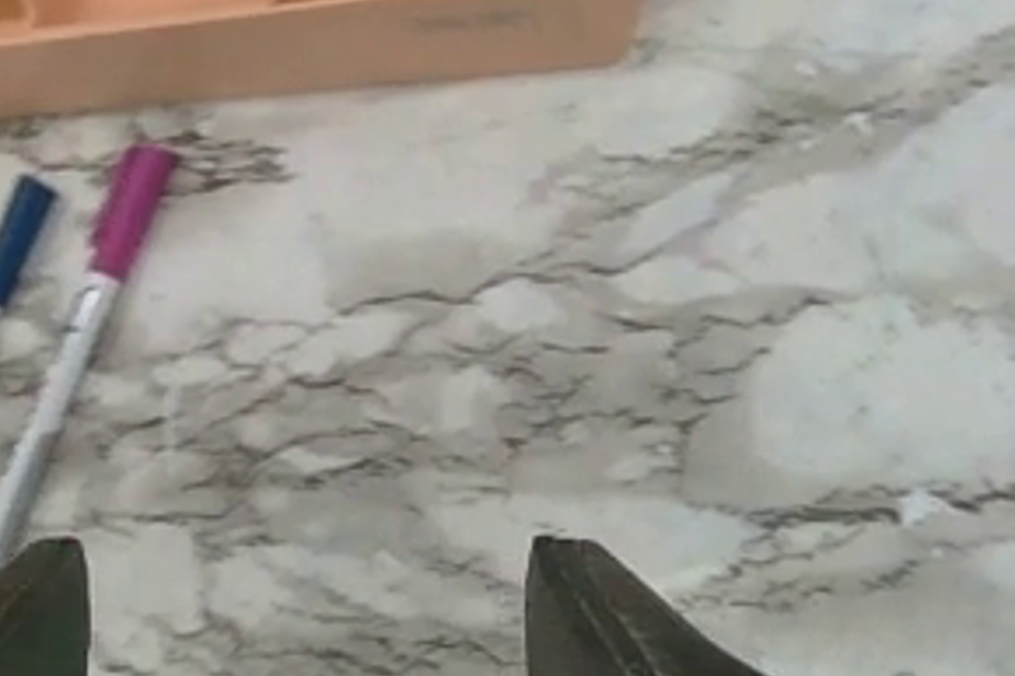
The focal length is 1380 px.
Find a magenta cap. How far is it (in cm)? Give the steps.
Location: (141, 176)
Opposite edges: (102, 270), (155, 144)
Apparent size = sqrt((155 - 102)^2 + (270 - 144)^2) = 137 px
Real size ≈ 3.9 cm
Distance from the camera = focal length * real size / apparent size = 1380 * 3.9 / 137 = 39.3 cm
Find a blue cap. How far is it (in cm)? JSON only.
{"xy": [33, 197], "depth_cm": 41.4}
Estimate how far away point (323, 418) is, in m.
0.36
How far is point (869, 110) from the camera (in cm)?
31.6
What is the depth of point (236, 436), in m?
0.37
